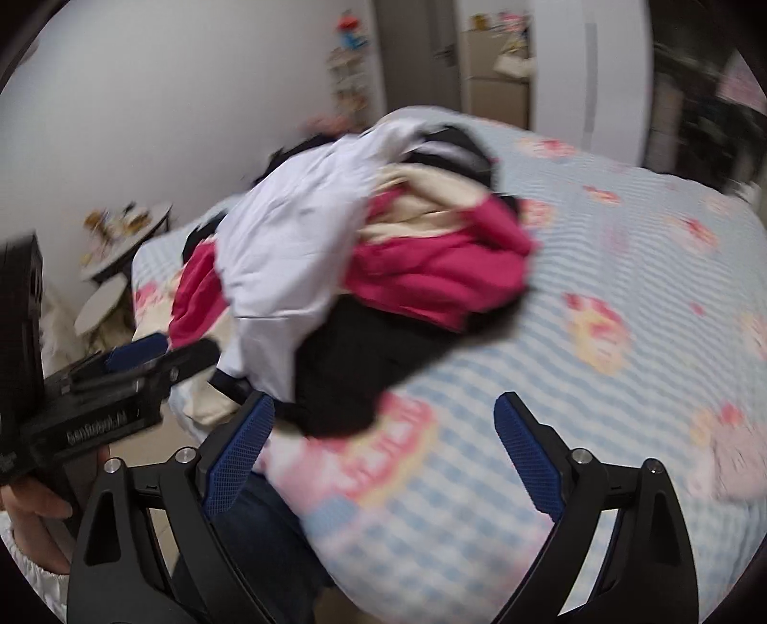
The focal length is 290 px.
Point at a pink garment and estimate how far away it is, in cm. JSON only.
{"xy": [435, 280], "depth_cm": 30.4}
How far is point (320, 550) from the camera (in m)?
0.191
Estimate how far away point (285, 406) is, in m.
0.257
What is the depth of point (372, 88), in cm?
232.4
